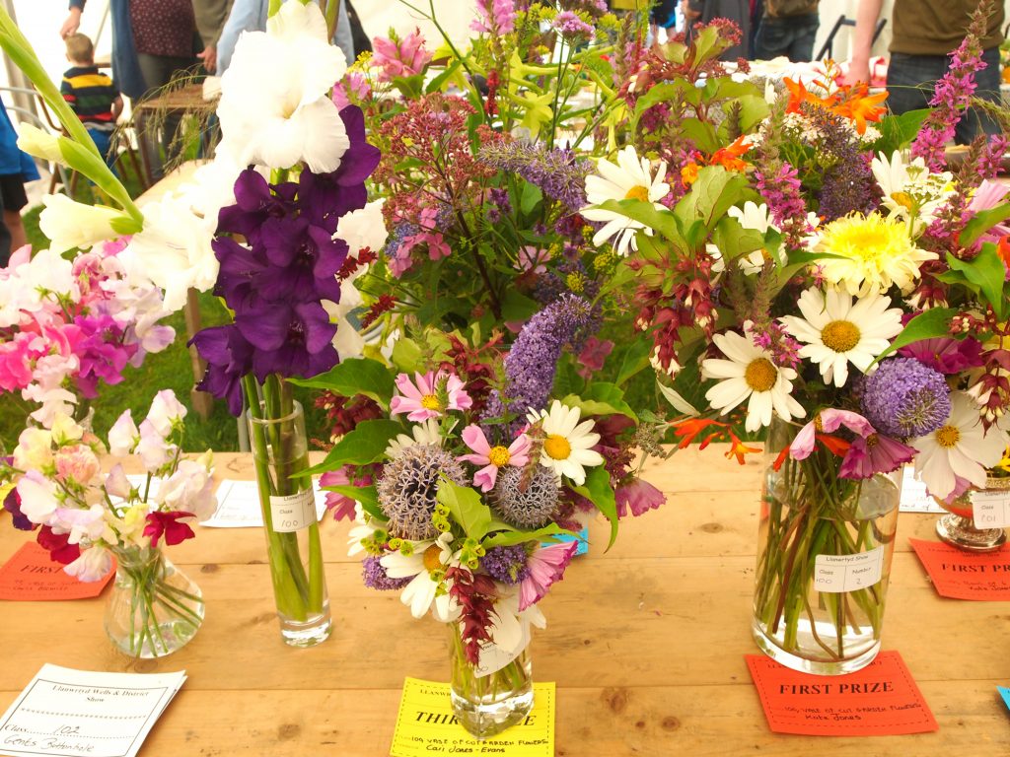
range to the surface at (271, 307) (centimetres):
90.3
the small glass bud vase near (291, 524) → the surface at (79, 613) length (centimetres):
26.3
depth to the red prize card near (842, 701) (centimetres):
106.2
